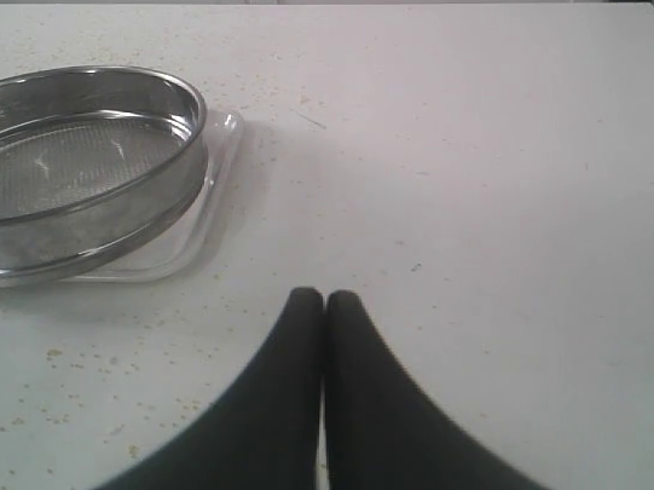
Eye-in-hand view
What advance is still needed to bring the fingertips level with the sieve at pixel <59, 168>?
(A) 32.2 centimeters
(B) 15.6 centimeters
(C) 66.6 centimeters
A

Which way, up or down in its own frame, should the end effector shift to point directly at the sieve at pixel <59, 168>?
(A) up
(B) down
B

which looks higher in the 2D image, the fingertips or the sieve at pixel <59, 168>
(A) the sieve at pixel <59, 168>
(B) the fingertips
A

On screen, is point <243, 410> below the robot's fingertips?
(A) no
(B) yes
B

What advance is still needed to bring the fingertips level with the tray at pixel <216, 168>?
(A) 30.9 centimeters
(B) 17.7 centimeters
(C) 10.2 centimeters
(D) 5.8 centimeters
A

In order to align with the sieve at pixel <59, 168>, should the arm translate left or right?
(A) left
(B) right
A

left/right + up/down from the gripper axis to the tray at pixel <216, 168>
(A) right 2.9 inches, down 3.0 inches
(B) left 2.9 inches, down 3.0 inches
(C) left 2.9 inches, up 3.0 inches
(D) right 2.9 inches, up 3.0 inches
B

